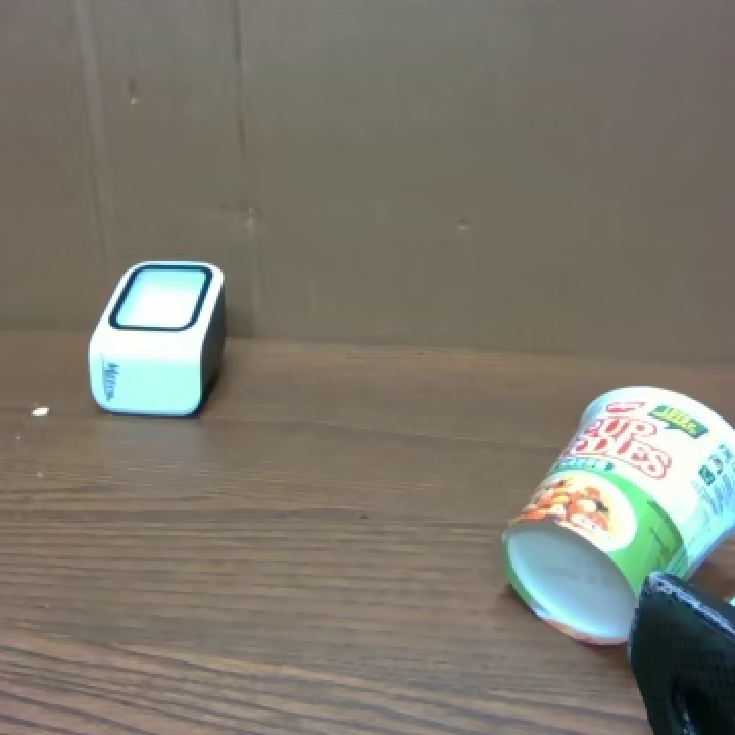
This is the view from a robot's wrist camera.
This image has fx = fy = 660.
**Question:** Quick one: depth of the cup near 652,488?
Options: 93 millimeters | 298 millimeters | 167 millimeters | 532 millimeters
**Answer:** 298 millimeters

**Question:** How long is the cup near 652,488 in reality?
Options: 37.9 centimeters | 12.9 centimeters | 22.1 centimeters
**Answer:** 12.9 centimeters

